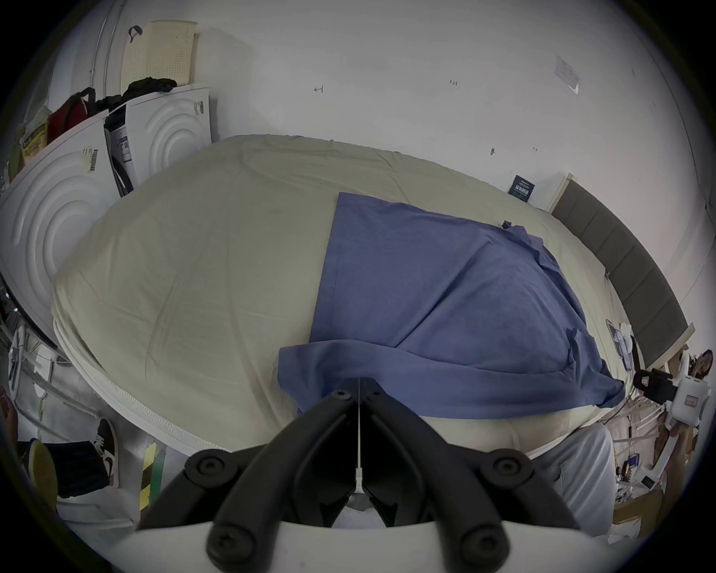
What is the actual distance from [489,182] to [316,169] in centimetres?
108.5

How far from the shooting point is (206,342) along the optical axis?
0.19m

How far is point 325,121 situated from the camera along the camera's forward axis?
89.2 cm

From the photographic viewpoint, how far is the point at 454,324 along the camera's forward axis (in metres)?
0.27

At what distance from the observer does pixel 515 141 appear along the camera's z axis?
31.56 inches

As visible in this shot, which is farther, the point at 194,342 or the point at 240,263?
the point at 240,263

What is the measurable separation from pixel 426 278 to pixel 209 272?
322 millimetres

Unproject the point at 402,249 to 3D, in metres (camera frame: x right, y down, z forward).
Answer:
(0.075, -0.064, 0.349)

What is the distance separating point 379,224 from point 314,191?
0.18 metres

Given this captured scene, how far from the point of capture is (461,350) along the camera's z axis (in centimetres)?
24.2

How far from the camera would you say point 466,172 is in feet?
3.33

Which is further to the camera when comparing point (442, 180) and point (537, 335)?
point (442, 180)

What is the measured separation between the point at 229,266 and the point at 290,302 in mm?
113

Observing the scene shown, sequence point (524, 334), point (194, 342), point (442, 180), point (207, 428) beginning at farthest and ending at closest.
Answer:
point (442, 180) > point (524, 334) > point (194, 342) > point (207, 428)

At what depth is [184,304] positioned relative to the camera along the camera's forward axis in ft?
0.70

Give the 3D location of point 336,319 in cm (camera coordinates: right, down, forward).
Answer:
(-2.6, 3.8, 24.6)

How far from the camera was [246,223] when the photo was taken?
1.093 ft

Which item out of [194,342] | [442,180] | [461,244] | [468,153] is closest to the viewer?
[194,342]

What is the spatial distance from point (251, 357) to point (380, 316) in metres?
0.16

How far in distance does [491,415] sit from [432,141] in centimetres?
121.2

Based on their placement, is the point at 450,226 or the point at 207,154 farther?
the point at 207,154

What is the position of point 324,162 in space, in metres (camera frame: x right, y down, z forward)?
(-0.105, -0.392, 0.588)

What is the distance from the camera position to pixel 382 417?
7.3 cm
